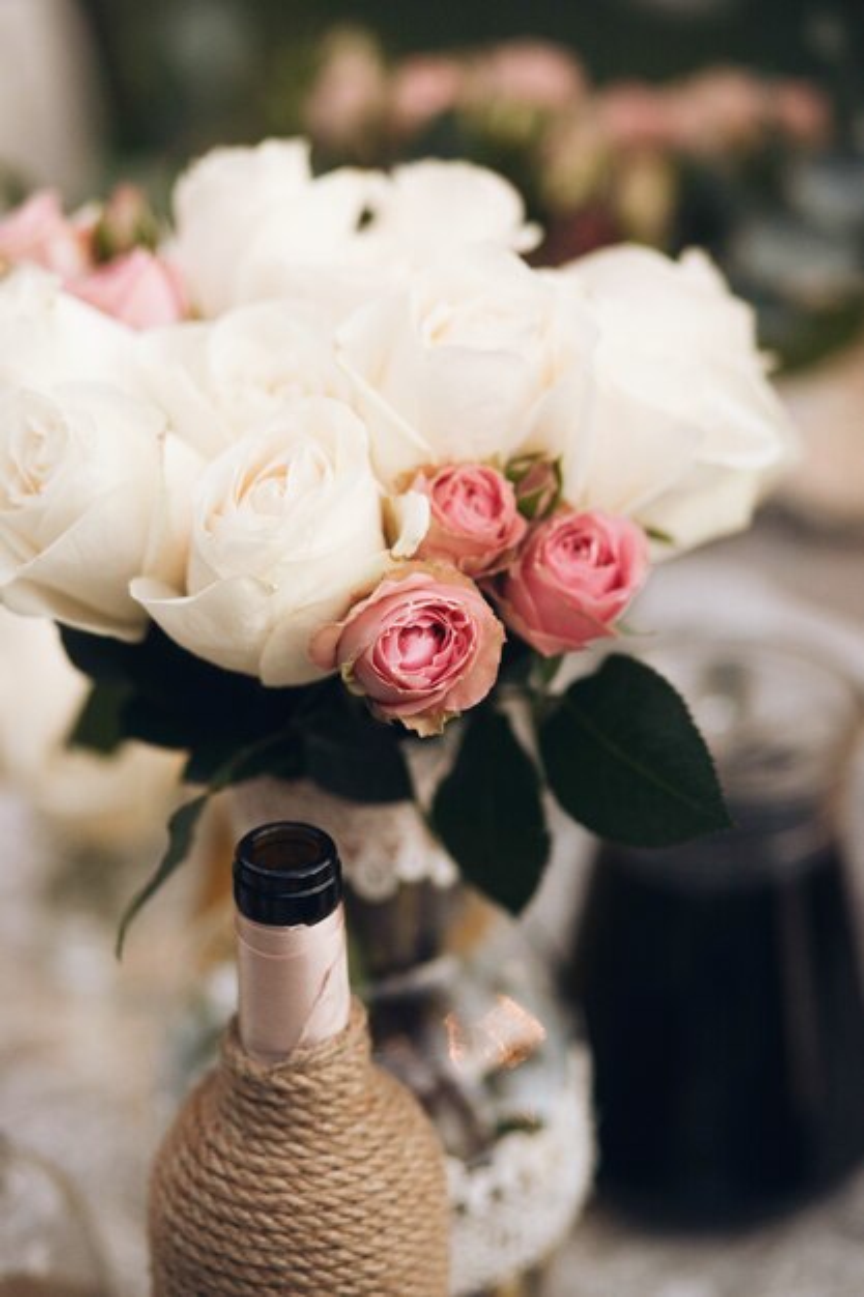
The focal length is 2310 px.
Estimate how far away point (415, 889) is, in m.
0.751
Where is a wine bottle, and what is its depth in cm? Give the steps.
Position in the image: (299, 1117)
Opposite edges: (286, 823), (303, 1295)
Size in the image = √((303 - 286)² + (1295 - 823)²) = 472 px
Actual size ≈ 12.9 cm
Depth = focal length · actual size / size in the image = 2310 · 12.9 / 472 = 63.1 cm
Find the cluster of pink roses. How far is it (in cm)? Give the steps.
Position in the image: (452, 614)
Opposite edges: (344, 676), (626, 519)
Size in the image = √((626 - 344)² + (676 - 519)²) = 323 px
Actual size ≈ 8.7 cm
Depth = focal length · actual size / size in the image = 2310 · 8.7 / 323 = 62.2 cm
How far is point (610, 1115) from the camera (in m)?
0.863
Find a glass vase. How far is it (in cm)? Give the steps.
Position in the image: (458, 1036)
Opposite edges: (309, 784), (541, 1293)
Size in the image = √((541 - 309)² + (1293 - 784)²) = 559 px
Actual size ≈ 18.5 cm
Depth = focal length · actual size / size in the image = 2310 · 18.5 / 559 = 76.4 cm
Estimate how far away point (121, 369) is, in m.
0.664
